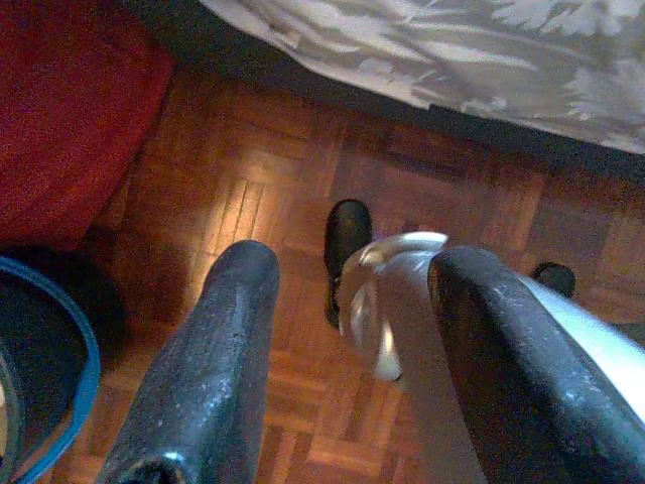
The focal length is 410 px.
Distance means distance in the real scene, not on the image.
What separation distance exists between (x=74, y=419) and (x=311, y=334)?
1.110ft

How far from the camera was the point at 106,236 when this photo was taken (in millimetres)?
643

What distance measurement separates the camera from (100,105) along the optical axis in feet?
1.58

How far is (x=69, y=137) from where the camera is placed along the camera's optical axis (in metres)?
0.46

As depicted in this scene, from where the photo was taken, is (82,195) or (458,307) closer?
(458,307)

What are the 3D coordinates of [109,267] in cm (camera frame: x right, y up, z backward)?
(-34.1, -4.3, -64.9)

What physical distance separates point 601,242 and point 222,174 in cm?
62.0

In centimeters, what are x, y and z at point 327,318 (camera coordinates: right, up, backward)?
(0.9, -12.5, -65.7)

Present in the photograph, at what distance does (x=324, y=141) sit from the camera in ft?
2.06

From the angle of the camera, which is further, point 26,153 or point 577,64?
point 26,153

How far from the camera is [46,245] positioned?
0.54 meters

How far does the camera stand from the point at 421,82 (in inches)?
14.84

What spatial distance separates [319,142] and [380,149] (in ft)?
0.31

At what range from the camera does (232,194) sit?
2.091 feet

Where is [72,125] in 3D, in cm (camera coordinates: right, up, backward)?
(-28.3, 13.1, -45.7)

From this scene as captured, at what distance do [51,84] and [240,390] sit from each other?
47.6 centimetres

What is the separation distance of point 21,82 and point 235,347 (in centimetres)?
45.4

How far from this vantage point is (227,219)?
25.24 inches

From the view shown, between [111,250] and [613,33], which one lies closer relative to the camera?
[613,33]

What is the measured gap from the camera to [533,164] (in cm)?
63.2

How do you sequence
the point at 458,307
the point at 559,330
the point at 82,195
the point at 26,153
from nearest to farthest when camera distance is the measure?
the point at 559,330 → the point at 458,307 → the point at 26,153 → the point at 82,195

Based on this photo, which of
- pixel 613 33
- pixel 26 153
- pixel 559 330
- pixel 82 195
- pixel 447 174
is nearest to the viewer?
pixel 559 330

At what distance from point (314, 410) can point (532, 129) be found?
0.53 metres
